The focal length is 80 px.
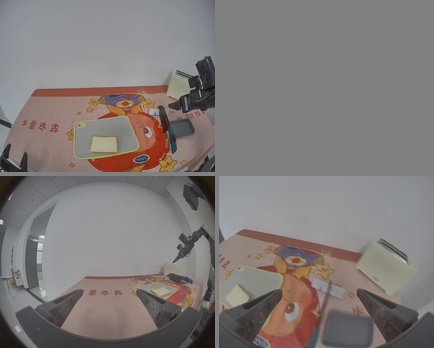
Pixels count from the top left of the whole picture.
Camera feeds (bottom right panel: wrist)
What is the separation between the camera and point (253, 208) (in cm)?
32.9

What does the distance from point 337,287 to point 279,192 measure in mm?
534

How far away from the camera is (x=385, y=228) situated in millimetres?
345

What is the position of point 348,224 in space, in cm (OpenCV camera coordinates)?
(11.4, -18.7, 36.6)

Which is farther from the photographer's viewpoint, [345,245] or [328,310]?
[345,245]

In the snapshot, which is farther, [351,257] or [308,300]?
[351,257]

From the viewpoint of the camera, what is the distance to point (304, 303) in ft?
0.77

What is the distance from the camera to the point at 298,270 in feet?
1.04

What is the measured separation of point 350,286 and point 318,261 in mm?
183

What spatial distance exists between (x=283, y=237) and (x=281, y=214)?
0.15 metres

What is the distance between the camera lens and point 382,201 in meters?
0.26

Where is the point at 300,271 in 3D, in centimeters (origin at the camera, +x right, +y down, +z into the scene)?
(-10.6, 4.2, 31.3)

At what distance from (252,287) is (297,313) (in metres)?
0.19

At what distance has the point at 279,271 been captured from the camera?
0.29m

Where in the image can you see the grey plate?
(347, 329)

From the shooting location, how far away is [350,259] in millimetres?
427

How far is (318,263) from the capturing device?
36.4 centimetres

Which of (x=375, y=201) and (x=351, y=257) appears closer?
(x=375, y=201)
